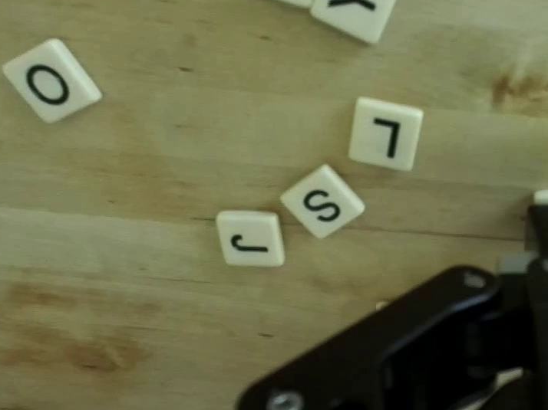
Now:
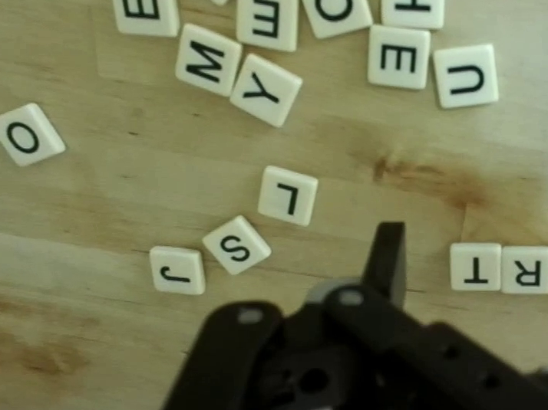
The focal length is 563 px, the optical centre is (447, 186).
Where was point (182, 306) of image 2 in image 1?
[257, 282]
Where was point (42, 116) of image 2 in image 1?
[69, 56]
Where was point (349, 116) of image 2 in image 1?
[463, 22]
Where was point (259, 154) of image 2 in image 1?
[348, 83]
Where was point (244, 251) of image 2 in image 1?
[333, 208]
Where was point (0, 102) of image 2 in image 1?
[13, 41]
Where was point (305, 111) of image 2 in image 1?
[406, 20]
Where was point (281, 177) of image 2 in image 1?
[378, 110]
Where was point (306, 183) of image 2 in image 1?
[410, 116]
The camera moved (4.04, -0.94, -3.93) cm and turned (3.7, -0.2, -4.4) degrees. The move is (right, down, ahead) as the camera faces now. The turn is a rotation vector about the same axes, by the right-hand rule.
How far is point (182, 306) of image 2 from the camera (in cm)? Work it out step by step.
Same point in image 1: (257, 282)
Lens distortion: small
With the camera's turn undone = (257, 282) rotated by (-3.7, 0.2, 4.4) degrees = (249, 305)
Shift in x = 249 − 182 = 67 px
Pixels from centre = 249 − 447 = -198 px
Depth = (focal length × move right − pixels from centre × move ahead) ÷ shift = (563 × 4.04 − (-198) × (-3.93)) ÷ 67 = (2274.52 − 778.14) ÷ 67 = 1496.38 ÷ 67 = 22.3 cm
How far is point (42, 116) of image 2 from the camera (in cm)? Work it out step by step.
Same point in image 1: (69, 56)
Lens distortion: small
With the camera's turn undone = (69, 56) rotated by (-3.7, 0.2, 4.4) degrees = (87, 66)
Shift in y = 66 − 116 = -50 px
Pixels from centre = 66 − 186 = -120 px
Depth = (focal length × move down − pixels from centre × move ahead) ÷ shift = (563 × (-0.94) − (-120) × (-3.93)) ÷ (-50) = (-529.22 − 471.6) ÷ (-50) = -1000.82 ÷ (-50) = 20.0 cm
